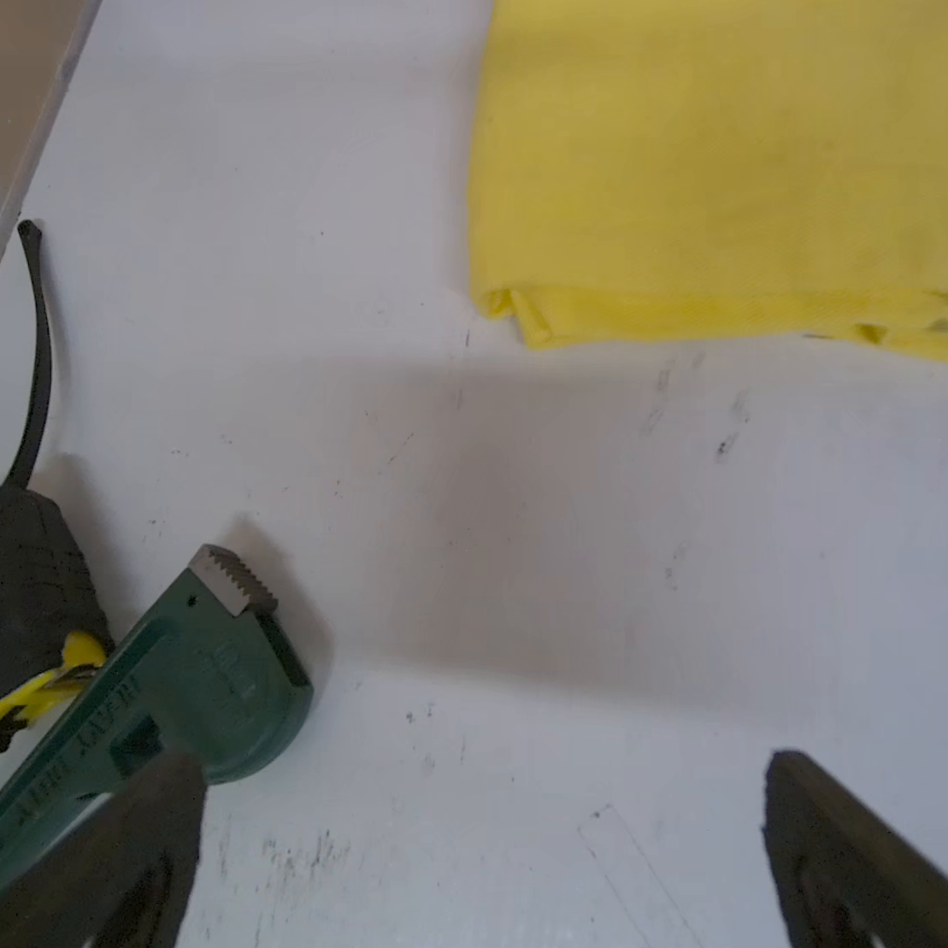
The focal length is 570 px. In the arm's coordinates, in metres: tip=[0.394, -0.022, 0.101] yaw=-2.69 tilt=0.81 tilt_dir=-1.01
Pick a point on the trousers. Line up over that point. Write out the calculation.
Trousers: at (910, 167)
Where the gripper would land: (517, 730)
Gap right in the picture ≈ 0.125 m
Gap up in the picture ≈ 0.150 m
Picture right, in the arm's axes = (cos(yaw), sin(yaw)) = (cos(-2.69), sin(-2.69)) = (-0.900, -0.436)
Picture up, in the arm's axes = (-sin(yaw), cos(yaw)) = (0.436, -0.900)
Move = gap right × picture right + gap up × picture up = 0.125 × (-0.900, -0.436) + 0.150 × (0.436, -0.900) = (-0.047, -0.190) m
New position = tip + move = (0.394, -0.022) + (-0.047, -0.190) = (0.347, -0.212) m
Distance to move = √((-0.047)² + (-0.190)²) = 0.196 m
Lined up already (within 0.02 m)? 0.196 ≥ 0.02, so no
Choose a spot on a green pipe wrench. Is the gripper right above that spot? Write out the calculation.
Green pipe wrench: at (197, 683)
Where the gripper would land: (517, 730)
Gap right in the picture ≈ -0.094 m
Gap up in the picture ≈ 0.013 m
Picture right, in the arm's axes = (cos(yaw), sin(yaw)) = (cos(-2.69), sin(-2.69)) = (-0.900, -0.436)
Picture up, in the arm's axes = (-sin(yaw), cos(yaw)) = (0.436, -0.900)
Move = gap right × picture right + gap up × picture up = -0.094 × (-0.900, -0.436) + 0.013 × (0.436, -0.900) = (0.090, 0.029) m
New position = tip + move = (0.394, -0.022) + (0.090, 0.029) = (0.484, 0.007) m
Distance to move = √(0.090² + 0.029²) = 0.095 m
Lined up (within 0.02 m)? 0.095 ≥ 0.02, so no
